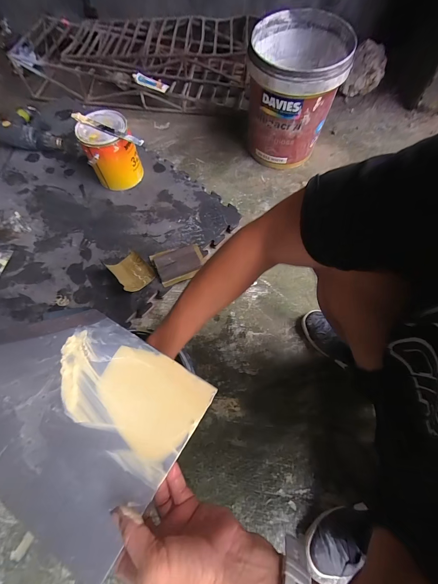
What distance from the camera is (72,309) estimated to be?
714 mm

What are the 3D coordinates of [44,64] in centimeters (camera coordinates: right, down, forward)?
(-72.0, -93.5, 108.4)

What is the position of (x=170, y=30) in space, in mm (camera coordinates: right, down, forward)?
(-225, -1203, 1222)

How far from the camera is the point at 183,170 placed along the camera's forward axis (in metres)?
0.948

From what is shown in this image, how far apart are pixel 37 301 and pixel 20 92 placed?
1.109 meters

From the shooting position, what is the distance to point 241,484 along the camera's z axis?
1.820 ft

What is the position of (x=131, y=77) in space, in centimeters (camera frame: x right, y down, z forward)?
(-36.4, -88.3, 108.6)

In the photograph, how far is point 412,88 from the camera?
44.77 inches

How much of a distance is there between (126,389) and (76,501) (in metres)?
0.116

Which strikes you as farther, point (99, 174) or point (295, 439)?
point (99, 174)

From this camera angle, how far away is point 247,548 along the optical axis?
0.696 ft

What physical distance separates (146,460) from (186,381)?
9.2 cm

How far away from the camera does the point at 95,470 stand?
26.3 centimetres

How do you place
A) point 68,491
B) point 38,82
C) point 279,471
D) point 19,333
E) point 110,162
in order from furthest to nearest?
point 38,82 > point 110,162 > point 279,471 > point 19,333 > point 68,491

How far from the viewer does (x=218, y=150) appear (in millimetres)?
1017

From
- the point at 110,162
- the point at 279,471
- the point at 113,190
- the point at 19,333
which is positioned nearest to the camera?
the point at 19,333

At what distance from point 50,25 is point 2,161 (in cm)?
74.2

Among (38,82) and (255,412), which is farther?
(38,82)

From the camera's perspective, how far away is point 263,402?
25.04 inches

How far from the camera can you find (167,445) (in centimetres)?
27.1

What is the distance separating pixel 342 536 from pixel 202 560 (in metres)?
0.469

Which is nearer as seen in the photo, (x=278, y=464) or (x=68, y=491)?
(x=68, y=491)

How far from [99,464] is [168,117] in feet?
4.135
